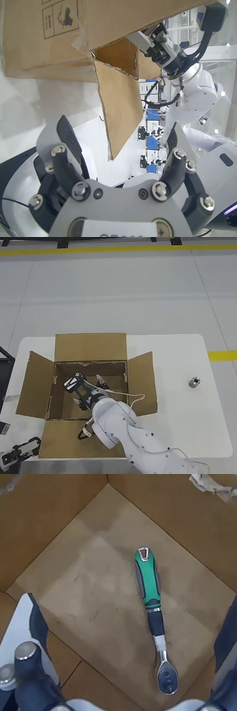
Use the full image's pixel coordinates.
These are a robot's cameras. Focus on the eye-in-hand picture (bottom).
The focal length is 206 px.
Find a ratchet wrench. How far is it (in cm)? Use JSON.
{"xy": [153, 612], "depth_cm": 27.5}
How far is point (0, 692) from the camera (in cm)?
7.7
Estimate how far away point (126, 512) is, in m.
0.310
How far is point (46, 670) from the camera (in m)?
0.077
